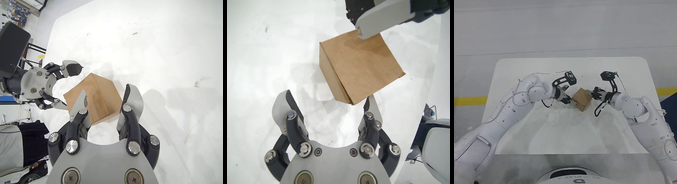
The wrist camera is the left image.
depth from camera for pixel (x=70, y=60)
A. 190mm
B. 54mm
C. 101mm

A

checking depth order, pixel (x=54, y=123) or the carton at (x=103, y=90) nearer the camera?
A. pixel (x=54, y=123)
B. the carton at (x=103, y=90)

B

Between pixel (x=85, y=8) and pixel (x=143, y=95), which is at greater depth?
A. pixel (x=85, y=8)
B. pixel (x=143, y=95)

A

